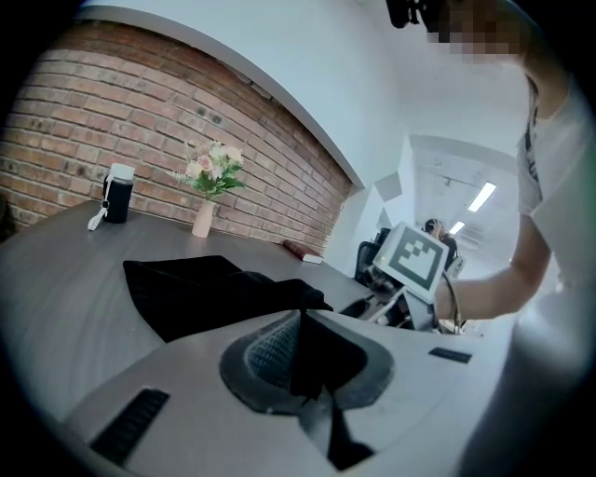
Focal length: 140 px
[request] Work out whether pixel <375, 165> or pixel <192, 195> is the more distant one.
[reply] Pixel <375, 165>.
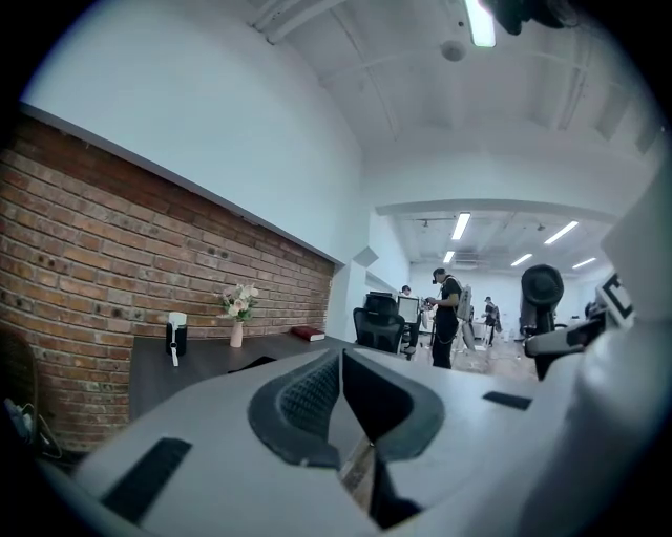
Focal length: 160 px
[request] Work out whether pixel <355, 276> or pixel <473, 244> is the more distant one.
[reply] Pixel <473, 244>.
